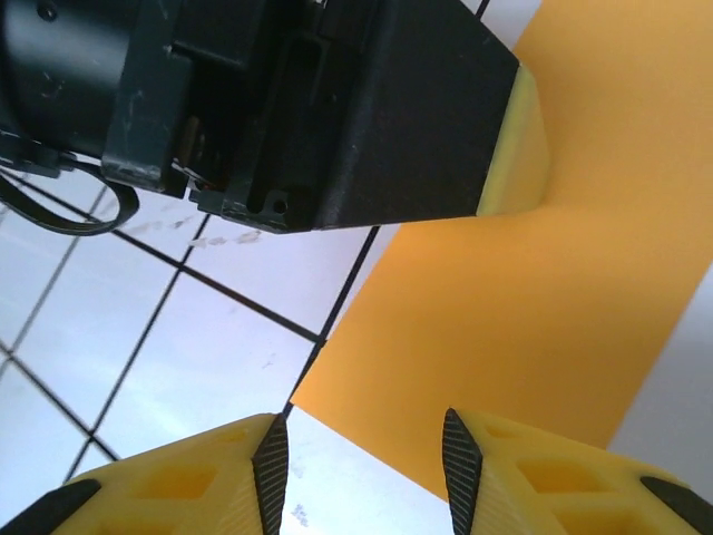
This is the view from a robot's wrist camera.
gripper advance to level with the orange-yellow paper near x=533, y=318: 68 millimetres
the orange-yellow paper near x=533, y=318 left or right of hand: right
